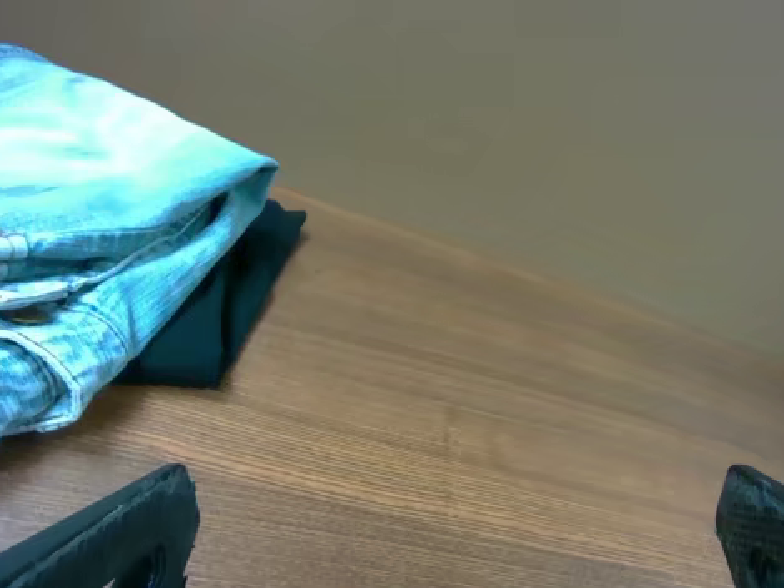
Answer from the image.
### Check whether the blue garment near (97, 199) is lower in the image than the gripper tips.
No.

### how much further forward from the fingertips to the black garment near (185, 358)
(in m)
0.18 meters.

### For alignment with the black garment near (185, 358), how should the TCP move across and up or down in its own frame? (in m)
Left 0.15 meters, down 0.09 meters.

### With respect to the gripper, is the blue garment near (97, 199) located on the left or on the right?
Left.

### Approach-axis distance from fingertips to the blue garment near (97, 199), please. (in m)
0.24 meters.

